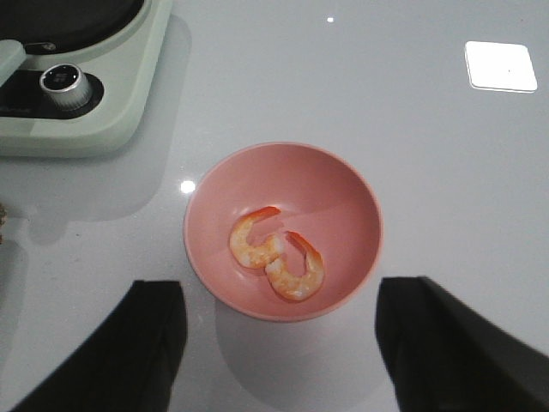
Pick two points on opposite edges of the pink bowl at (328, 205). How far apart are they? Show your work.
Physical size ~ 13.3 cm
Edges: (184, 231), (382, 231)
Apparent size = 382 - 184 = 198 px
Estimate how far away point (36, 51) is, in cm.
36.1
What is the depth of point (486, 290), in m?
0.322
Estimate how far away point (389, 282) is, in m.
0.107
